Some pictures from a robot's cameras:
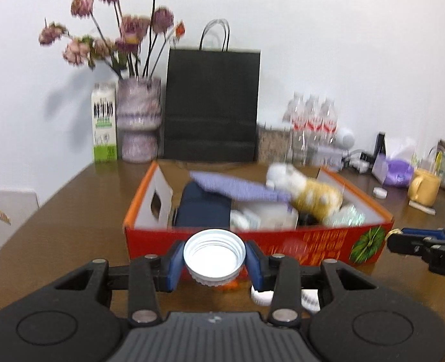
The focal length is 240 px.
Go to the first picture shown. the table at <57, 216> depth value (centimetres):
34.5
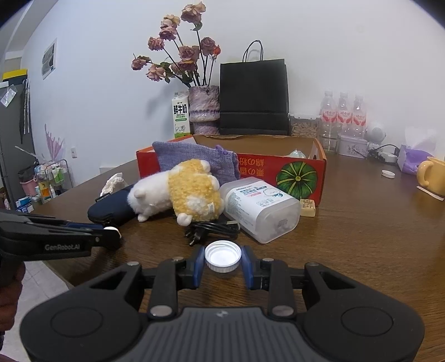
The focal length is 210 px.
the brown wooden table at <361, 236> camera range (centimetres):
21.1
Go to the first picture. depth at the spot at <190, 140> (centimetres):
65.4
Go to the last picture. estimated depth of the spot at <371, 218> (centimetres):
24.4
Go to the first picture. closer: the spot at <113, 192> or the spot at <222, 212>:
spot at <222, 212>
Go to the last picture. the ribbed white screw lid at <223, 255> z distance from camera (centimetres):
13.0
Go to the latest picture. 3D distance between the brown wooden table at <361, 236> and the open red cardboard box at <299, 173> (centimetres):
12.1
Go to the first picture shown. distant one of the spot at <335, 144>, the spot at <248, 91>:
spot at <335, 144>
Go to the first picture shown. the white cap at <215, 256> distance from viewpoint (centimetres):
12.9
